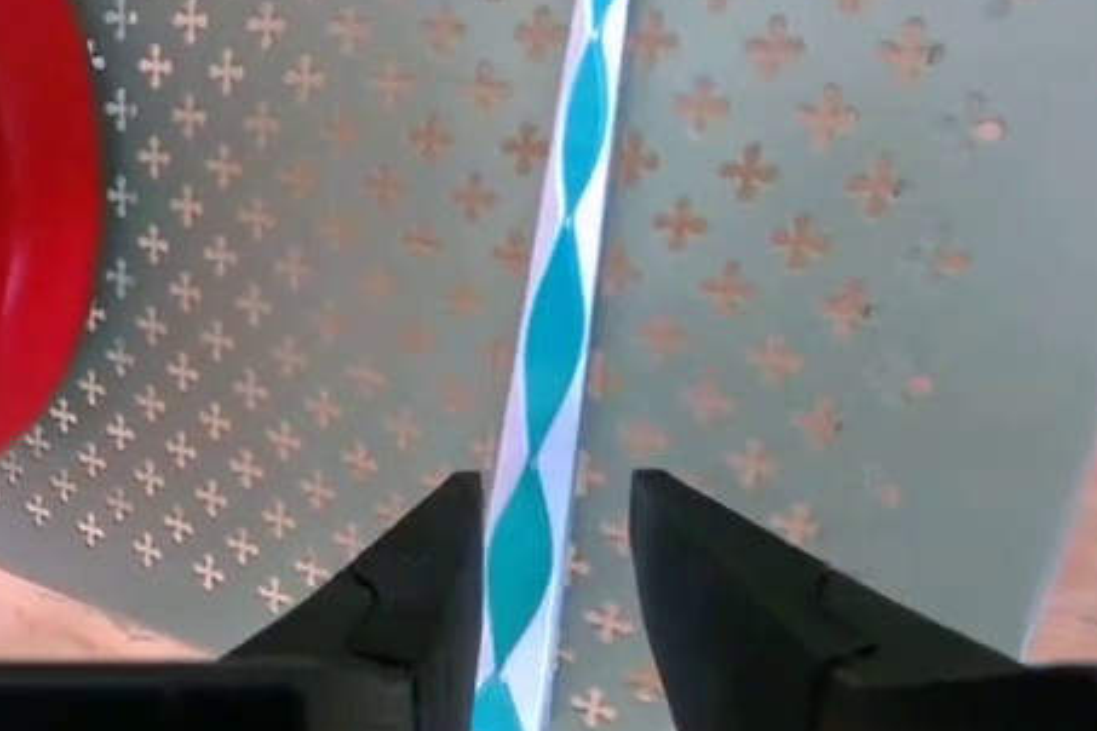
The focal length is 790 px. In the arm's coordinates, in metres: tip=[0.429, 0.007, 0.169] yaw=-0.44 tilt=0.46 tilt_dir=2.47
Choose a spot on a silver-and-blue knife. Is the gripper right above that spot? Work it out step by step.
Silver-and-blue knife: pixel (560, 291)
Going straight down, the gripper lands at: (580, 472)
Error right in the picture: about -0.005 m
Error up in the picture: about 0.027 m
Picture right, in the arm's axes = (cos(yaw), sin(yaw)) = (cos(-0.44), sin(-0.44)) = (0.905, -0.426)
Picture up, in the arm's axes = (-sin(yaw), cos(yaw)) = (0.426, 0.905)
Move = error right * picture right + error up * picture up = -0.005 * (0.905, -0.426) + 0.027 * (0.426, 0.905) = (0.007, 0.027) m
New position = tip + move = (0.429, 0.007) + (0.007, 0.027) = (0.436, 0.034) m
Length of the move = sqrt(0.007^2 + 0.027^2) = 0.028 m
Lined up (within 0.02 m)? 0.028 >= 0.02, so no
